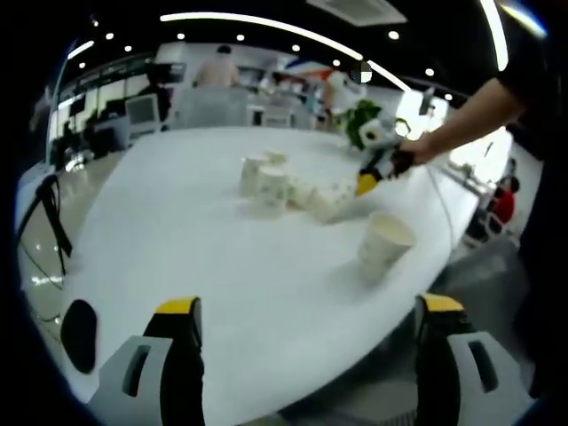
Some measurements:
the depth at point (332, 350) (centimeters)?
approx. 17.2 cm

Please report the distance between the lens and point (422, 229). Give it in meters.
approx. 0.442 m

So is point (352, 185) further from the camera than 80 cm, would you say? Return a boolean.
false

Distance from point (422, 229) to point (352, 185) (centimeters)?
approx. 25.8 cm

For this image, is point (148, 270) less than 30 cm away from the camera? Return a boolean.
true

